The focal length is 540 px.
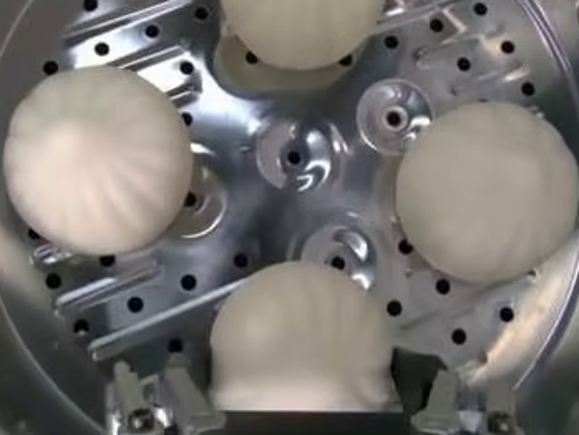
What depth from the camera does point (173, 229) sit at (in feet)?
0.79

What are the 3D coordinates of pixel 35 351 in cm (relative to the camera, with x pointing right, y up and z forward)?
(-10.6, -5.6, 22.2)

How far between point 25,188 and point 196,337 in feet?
0.30

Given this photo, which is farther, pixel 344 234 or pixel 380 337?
pixel 344 234

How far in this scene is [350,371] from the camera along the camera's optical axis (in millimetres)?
208

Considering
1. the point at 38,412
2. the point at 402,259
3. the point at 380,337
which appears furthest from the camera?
the point at 402,259

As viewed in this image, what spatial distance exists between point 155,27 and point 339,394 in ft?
0.60

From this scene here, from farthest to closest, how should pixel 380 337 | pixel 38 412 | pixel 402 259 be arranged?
pixel 402 259, pixel 380 337, pixel 38 412

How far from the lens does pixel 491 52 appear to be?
263 millimetres

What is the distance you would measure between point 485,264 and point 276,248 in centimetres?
8.8

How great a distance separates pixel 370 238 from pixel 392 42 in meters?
0.10

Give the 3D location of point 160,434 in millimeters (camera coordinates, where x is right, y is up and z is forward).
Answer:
(-35, -59, 145)

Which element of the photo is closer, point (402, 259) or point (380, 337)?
point (380, 337)

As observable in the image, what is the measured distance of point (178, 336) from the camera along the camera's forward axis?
23.4cm

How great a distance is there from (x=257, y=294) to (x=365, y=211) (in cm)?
6.5

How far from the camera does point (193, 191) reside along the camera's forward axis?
245 mm

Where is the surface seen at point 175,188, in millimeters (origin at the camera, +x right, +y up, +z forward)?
(-47, 12, 220)

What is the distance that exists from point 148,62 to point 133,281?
0.10 metres

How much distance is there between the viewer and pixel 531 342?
0.24 m

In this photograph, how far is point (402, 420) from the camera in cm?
16.0

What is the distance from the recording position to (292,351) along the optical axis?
0.21 metres

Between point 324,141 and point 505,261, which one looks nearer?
point 505,261

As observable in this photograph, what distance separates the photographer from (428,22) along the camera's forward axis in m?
0.27
